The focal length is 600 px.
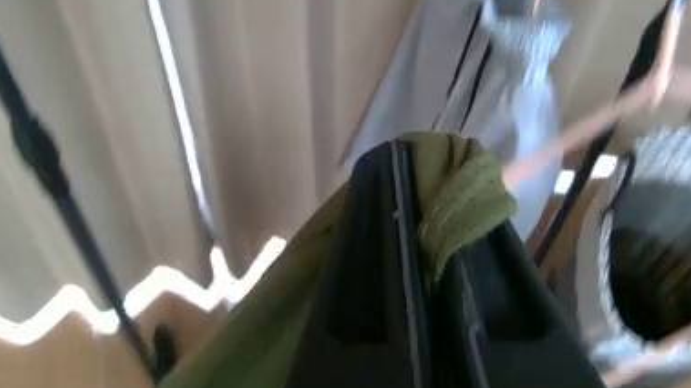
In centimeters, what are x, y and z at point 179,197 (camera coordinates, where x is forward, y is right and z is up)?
(106.8, -29.1, -0.6)

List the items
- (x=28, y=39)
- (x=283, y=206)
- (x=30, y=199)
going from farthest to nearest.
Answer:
(x=283, y=206) → (x=30, y=199) → (x=28, y=39)

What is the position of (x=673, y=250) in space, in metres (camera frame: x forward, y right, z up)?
(1.284, 0.724, -0.125)

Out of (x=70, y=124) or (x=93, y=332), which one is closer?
(x=70, y=124)

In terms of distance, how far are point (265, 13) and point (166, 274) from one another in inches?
26.01

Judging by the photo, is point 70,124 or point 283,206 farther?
point 283,206

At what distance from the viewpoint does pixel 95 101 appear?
85.4 centimetres

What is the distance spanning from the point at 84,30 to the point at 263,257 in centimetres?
67.1

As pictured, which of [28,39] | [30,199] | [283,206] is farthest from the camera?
[283,206]

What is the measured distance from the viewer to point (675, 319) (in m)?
1.330

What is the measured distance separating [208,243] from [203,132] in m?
0.326

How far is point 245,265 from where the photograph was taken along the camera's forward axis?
1314 millimetres

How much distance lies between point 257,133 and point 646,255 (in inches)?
36.11

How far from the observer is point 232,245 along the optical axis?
1.241 m

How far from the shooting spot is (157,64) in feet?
2.701

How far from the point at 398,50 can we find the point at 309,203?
0.393 m

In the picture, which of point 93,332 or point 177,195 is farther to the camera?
point 93,332

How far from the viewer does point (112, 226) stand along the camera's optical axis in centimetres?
108.7

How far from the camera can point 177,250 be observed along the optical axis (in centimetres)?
119.8

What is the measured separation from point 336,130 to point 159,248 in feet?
1.397

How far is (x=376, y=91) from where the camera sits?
3.329 ft

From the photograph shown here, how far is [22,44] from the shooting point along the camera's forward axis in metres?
0.755

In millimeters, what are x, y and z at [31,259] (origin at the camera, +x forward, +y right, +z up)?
(1093, -561, -118)
